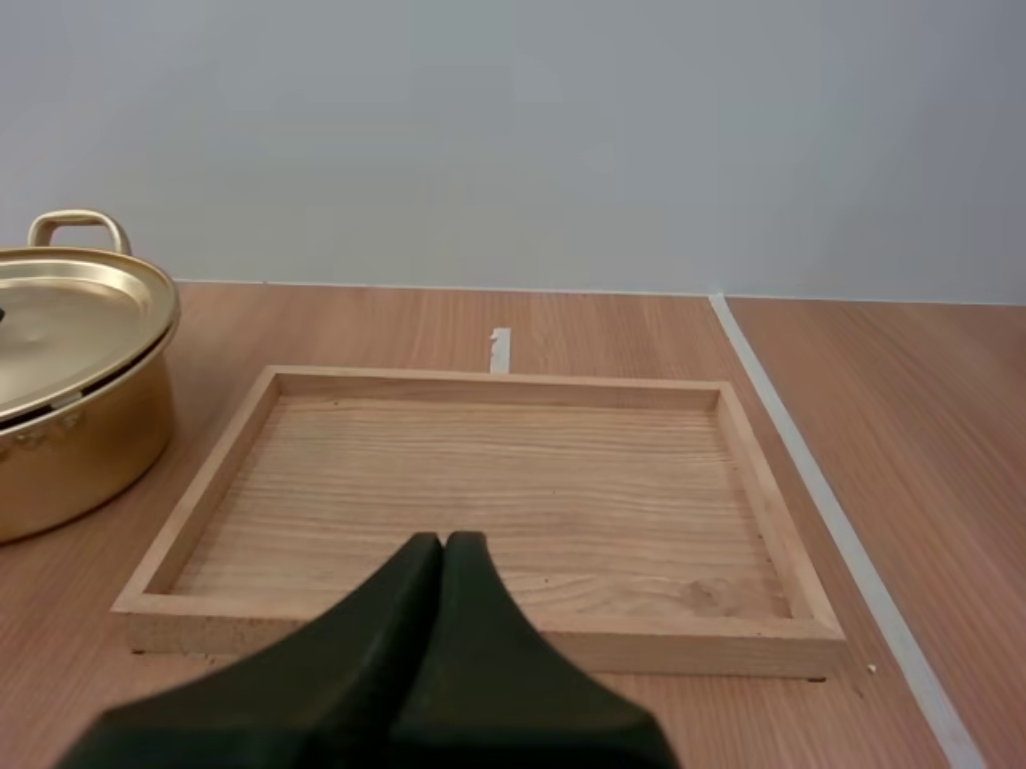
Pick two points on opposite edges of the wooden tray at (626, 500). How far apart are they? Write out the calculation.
Real size ≈ 26.0 cm
Edge pixels: (176, 507), (796, 532)
Apparent size = √((796 − 176)² + (532 − 507)²) = 621 px
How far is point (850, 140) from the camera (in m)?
0.409
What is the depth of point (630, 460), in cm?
31.3
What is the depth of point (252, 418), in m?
0.318
